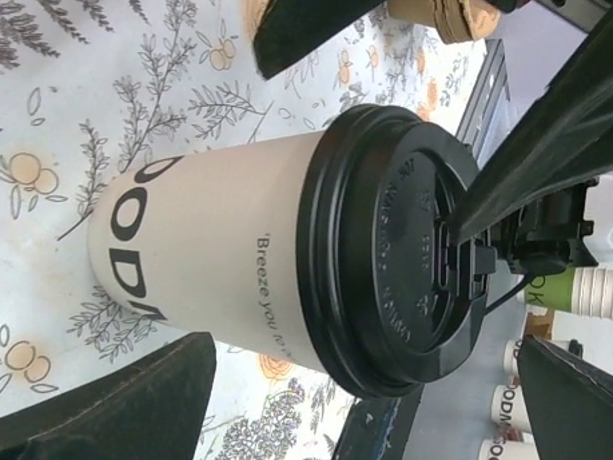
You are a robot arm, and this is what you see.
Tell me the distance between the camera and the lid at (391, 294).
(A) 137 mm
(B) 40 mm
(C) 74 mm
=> (A) 137 mm
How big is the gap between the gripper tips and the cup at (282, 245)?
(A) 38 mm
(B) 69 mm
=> (A) 38 mm
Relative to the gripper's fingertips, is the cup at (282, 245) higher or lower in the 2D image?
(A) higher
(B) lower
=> (A) higher
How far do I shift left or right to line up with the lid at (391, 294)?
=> right by 7 mm
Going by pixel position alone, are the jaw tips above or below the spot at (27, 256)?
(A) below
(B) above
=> (A) below
